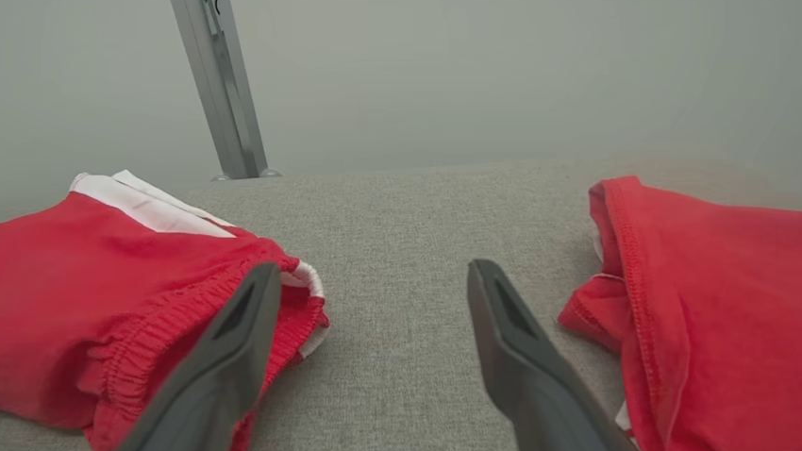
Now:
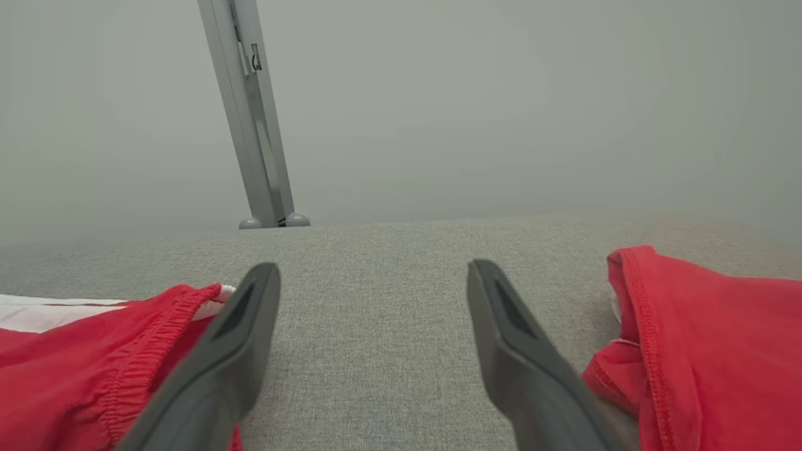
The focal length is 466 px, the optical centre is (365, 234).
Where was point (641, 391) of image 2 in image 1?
[624, 324]
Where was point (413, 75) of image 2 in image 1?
[388, 17]
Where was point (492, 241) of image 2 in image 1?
[469, 185]
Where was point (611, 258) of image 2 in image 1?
[593, 190]
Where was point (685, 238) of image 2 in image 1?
[669, 177]
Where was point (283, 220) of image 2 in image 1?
[255, 176]
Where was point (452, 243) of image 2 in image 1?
[427, 188]
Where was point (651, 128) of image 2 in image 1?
[635, 72]
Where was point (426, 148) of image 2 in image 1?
[404, 97]
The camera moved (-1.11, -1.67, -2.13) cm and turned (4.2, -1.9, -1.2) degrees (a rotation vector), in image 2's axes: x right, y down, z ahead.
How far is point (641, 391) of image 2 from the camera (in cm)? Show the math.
Same point in image 1: (624, 324)
Lens distortion: small
Corrected for the turn = (624, 324) rotated by (-4.2, 1.9, 1.2) degrees = (647, 368)
Parallax in y = 368 - 391 = -23 px
Pixels from centre = 368 - 234 = 134 px
Depth = (focal length × move down - pixels from centre × move ahead) / parallax = (466 × (-1.67) - 134 × (-2.13)) / (-23) = (-778.22 - (-285.42)) / (-23) = -492.8 / (-23) = 21.4 cm
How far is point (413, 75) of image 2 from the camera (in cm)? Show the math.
Same point in image 1: (388, 17)
Lens distortion: small
Corrected for the turn = (388, 17) rotated by (-4.2, 1.9, 1.2) degrees = (407, 57)
Parallax in y = 57 - 75 = -18 px
Pixels from centre = 57 - 234 = -177 px
Depth = (focal length × move down - pixels from centre × move ahead) / parallax = (466 × (-1.67) - (-177) × (-2.13)) / (-18) = (-778.22 - 377.01) / (-18) = -1155.23 / (-18) = 64.2 cm
